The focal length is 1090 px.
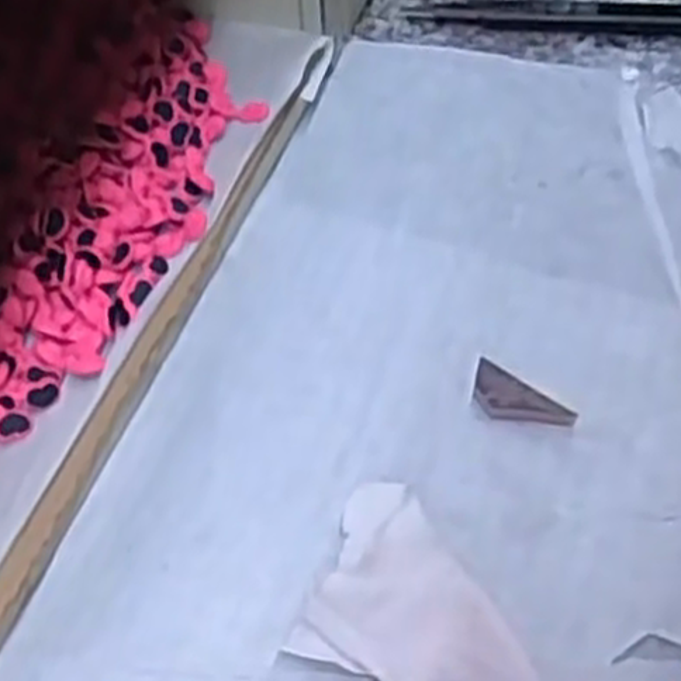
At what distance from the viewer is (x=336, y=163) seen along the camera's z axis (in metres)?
0.468

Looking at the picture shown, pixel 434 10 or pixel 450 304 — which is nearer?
pixel 450 304

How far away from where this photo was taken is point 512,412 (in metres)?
0.377

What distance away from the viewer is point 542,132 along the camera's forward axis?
1.567ft

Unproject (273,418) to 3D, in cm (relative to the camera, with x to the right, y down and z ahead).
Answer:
(-2.3, 2.7, 37.7)

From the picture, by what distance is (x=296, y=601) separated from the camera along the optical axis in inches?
13.31

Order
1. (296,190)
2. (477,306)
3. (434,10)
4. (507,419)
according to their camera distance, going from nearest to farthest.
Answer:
1. (507,419)
2. (477,306)
3. (296,190)
4. (434,10)

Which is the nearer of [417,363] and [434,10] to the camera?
[417,363]

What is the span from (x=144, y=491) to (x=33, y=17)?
0.713 ft

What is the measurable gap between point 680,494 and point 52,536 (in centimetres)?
20.5

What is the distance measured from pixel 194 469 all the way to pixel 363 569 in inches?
2.74

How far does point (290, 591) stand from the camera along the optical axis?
34.0cm

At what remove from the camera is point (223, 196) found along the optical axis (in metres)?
0.421

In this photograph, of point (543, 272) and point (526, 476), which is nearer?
point (526, 476)

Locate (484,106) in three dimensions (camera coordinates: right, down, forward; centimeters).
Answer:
(6.5, -10.5, 48.8)

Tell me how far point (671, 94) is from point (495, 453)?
22.4 cm

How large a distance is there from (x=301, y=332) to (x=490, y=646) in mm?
138

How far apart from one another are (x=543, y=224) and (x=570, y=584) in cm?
16.2

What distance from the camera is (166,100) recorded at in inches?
17.40

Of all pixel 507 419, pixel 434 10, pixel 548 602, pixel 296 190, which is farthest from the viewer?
pixel 434 10

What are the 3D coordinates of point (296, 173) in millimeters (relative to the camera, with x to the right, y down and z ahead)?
(-18, -70, 463)

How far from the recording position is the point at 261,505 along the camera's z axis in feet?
1.174

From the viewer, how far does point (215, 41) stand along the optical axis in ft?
1.562
